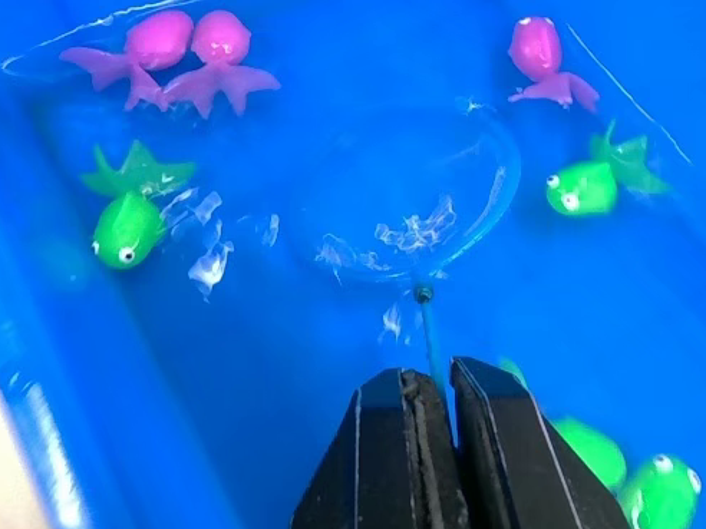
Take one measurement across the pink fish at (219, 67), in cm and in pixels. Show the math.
True size ~ 3.1 cm
Edge pixels: (170, 101), (249, 47)
Size in pixels = sqrt((249 - 170)**2 + (101 - 47)**2) = 96 px
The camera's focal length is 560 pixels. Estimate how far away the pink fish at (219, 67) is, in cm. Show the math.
Distance = focal length * true size / size in pixels = 560 * 3.1 / 96 = 18.1 cm
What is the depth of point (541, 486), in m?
0.063
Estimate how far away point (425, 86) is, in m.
0.186
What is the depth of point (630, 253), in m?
0.176
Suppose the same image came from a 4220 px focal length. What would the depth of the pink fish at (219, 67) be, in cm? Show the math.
Distance = focal length * true size / size in pixels = 4220 * 3.1 / 96 = 136.3 cm
